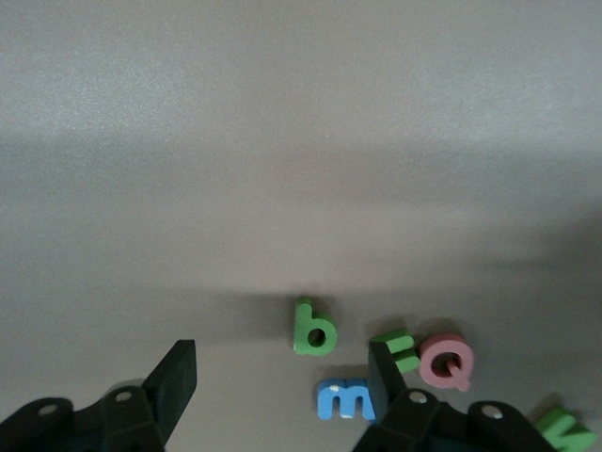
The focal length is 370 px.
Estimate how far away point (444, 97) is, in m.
0.184
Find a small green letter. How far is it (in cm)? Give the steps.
Position in the image: (314, 338)
Edges: (295, 325), (335, 328)
Apparent span = √((335 − 295)² + (328 − 325)²) = 40 px
Actual span ≈ 2.3 cm
Distance from the camera = focal length × actual span / apparent span = 370 × 2.3 / 40 = 21.3 cm
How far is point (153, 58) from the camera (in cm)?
17.7
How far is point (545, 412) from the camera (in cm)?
23.1
